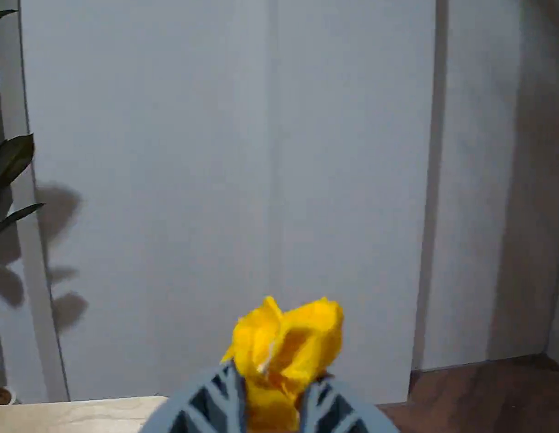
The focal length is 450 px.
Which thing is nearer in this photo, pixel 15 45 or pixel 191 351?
pixel 15 45

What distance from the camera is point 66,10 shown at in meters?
1.357

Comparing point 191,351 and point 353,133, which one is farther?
point 191,351

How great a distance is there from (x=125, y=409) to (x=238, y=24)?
131.8cm

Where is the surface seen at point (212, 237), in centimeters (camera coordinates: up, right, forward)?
(-7.2, -23.5, 157.2)

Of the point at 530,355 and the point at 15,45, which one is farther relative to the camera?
the point at 530,355

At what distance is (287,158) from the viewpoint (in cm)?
137.6

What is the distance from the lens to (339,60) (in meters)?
1.346

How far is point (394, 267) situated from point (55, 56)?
4.291 ft

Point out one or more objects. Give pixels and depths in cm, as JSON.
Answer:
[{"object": "yellow crumpled scrap", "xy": [285, 350], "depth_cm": 11.3}]

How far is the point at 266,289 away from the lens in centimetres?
164.2

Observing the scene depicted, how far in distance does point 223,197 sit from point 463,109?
94.9 cm

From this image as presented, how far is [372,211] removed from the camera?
1.457 m

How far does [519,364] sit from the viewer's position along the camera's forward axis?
6.090ft

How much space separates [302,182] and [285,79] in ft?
1.026

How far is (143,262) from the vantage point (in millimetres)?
1549

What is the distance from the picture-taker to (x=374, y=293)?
151.5 centimetres

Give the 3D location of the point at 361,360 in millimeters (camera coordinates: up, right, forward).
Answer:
(-511, 296, 1556)
